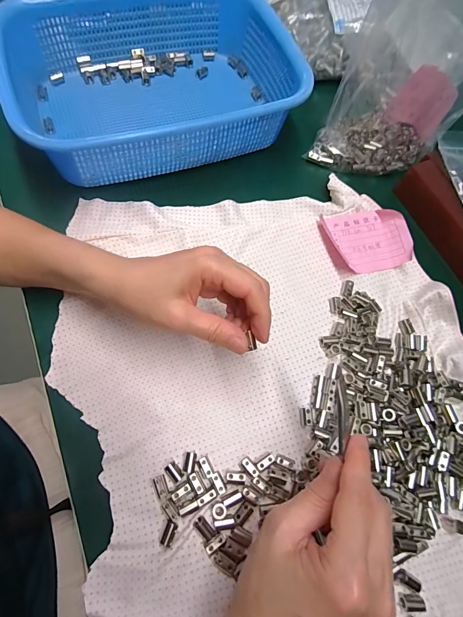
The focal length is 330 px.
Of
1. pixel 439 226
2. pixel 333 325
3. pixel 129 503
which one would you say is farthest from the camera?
pixel 439 226

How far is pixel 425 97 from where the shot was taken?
14.30 inches

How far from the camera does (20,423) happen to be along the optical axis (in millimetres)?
397

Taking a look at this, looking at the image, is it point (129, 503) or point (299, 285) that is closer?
point (129, 503)

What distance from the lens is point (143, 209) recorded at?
1.062 feet

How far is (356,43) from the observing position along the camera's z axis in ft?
1.333

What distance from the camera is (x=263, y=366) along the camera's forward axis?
0.942 ft

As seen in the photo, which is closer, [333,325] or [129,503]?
[129,503]

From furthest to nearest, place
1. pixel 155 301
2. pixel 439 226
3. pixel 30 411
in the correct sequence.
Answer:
pixel 30 411 → pixel 439 226 → pixel 155 301

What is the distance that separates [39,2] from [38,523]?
0.515 metres

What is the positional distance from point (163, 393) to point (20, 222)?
0.177m

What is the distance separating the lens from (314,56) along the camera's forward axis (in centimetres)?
41.0

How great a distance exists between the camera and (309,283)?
1.070 feet

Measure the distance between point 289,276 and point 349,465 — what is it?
0.185m

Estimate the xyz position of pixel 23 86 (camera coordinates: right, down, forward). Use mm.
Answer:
(-220, -234, 339)

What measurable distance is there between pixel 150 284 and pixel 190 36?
0.371 m

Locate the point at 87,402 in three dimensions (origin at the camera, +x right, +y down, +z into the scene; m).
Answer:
(-0.116, 0.075, 0.258)

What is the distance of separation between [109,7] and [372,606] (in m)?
0.536

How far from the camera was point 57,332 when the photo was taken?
0.273 m

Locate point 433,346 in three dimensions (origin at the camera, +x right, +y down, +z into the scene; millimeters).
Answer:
(189, 36, 310)

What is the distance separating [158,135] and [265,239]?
0.138 m

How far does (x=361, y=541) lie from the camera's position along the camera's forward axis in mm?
157

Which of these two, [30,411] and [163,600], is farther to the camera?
[30,411]
